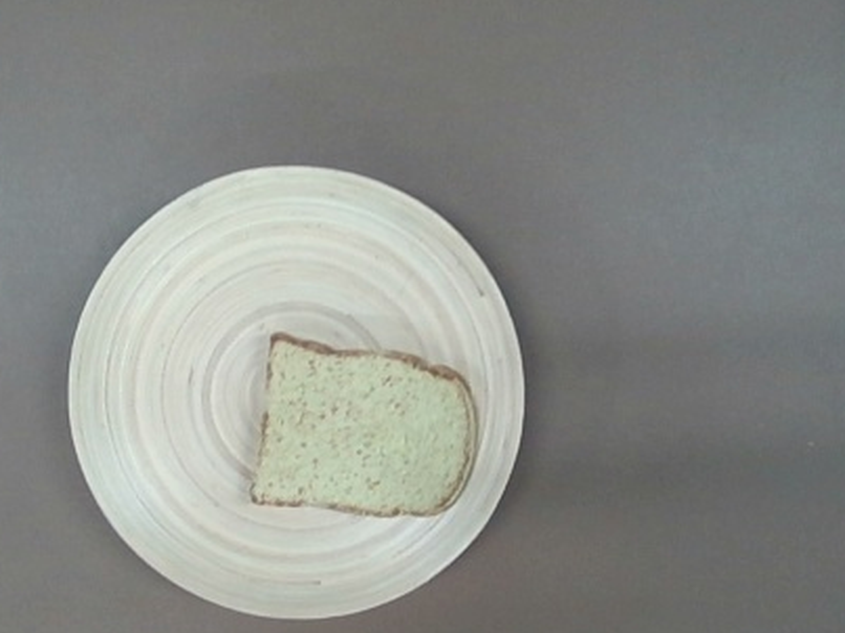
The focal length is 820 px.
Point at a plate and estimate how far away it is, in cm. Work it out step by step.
Pixel: (330, 256)
Edge pixels: (70, 393), (523, 393)
Size in pixels = 523 - 70 = 453 px
Actual size ~ 30.2 cm
Depth = focal length * actual size / size in pixels = 820 * 30.2 / 453 = 54.7 cm
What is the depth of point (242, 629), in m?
0.609
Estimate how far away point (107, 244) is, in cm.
55.8
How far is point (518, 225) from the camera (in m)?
0.558
